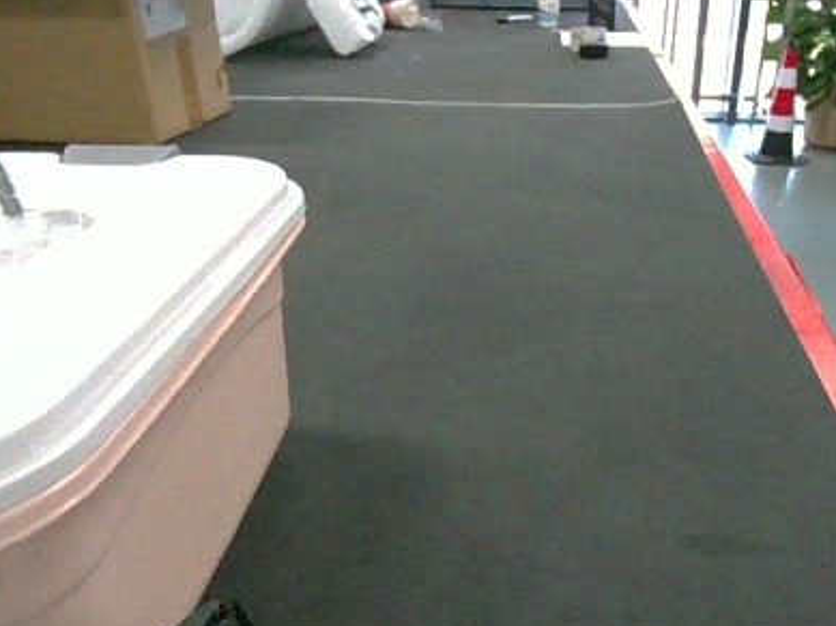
### Is the box at (46, 521) beyond where the jaws end up after a 260 mm advance along their pointing direction? Return a boolean.
false

### How far left or right should I steer the arm to line up with the box at (46, 521)? A rough figure will do.
left by 141 mm

